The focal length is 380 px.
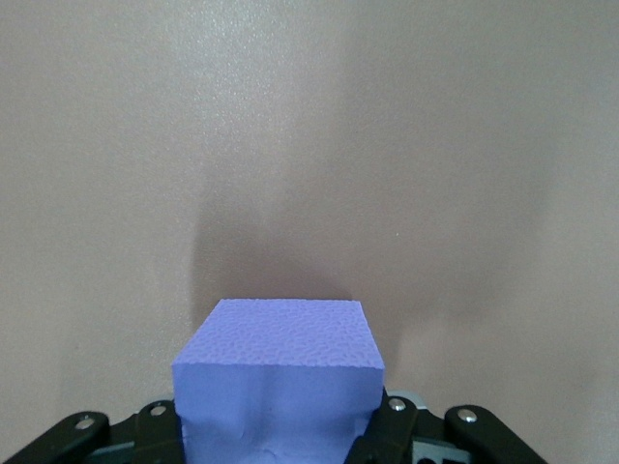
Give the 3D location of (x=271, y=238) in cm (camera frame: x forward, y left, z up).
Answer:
(16.3, 1.8, -0.2)

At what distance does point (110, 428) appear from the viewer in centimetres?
11.0

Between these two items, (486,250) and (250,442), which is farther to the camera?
(486,250)

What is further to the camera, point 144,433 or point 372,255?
point 372,255

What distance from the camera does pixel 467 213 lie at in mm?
163

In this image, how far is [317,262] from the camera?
0.164 metres

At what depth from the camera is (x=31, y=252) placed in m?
0.160

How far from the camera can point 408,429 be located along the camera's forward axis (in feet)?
0.330

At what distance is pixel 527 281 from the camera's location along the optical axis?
167mm

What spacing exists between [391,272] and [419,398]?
5.5 cm

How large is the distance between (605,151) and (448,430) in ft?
0.457

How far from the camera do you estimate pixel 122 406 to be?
166 millimetres

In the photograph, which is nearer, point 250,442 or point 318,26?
point 250,442

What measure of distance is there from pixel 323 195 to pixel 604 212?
12.4 centimetres

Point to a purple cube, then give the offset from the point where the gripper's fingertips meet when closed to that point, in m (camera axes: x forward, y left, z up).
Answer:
(278, 367), offset (-0.060, -0.001, 0.022)

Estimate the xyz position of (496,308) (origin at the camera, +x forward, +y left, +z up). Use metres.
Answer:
(0.168, -0.084, -0.034)

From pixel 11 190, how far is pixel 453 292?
0.644ft

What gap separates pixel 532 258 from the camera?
0.166 meters
